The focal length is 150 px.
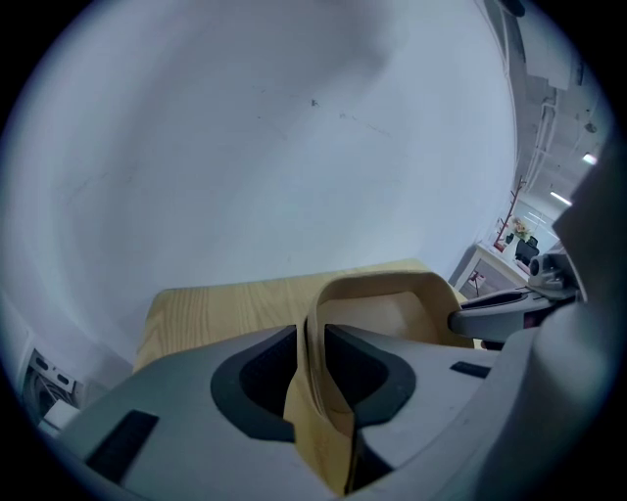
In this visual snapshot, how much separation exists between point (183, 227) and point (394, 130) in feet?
1.016

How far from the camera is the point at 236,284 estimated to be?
0.662ft

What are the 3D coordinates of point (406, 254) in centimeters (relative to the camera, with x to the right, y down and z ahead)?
(24.9, 1.2, 35.9)

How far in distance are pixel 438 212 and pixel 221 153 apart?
482 mm

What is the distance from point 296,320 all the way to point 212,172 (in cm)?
19.4

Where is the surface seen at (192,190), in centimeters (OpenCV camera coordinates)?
(-12.5, -6.3, 12.3)

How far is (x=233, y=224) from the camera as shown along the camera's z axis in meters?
0.161

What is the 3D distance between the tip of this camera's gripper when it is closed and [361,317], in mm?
54

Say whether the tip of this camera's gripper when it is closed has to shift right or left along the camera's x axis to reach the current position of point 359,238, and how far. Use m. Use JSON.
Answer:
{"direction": "right", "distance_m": 0.073}

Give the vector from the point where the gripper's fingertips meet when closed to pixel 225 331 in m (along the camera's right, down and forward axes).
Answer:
(-0.107, 0.039, 0.032)

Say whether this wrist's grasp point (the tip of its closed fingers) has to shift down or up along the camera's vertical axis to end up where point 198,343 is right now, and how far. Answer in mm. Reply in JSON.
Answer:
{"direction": "down", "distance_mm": 48}

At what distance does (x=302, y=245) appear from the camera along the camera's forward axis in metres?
0.215

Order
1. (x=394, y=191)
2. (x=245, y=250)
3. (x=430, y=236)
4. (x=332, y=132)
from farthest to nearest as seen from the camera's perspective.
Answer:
(x=430, y=236), (x=394, y=191), (x=245, y=250), (x=332, y=132)

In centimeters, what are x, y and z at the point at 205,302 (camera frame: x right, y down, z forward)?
(-14.1, 6.9, 16.3)

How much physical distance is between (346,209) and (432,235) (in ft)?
1.150

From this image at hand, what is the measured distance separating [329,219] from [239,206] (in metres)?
0.121

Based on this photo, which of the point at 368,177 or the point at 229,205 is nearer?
the point at 229,205

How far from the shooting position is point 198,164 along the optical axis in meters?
0.113

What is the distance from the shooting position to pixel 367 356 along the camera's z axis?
6.1 centimetres

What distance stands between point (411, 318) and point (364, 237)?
0.156m

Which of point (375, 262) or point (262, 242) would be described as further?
point (375, 262)

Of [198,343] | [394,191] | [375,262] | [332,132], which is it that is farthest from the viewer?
[375,262]

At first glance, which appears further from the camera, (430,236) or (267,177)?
(430,236)

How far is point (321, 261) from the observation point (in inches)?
9.79

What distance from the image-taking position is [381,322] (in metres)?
0.141

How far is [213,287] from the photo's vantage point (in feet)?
0.613

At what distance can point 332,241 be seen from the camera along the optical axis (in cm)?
23.4
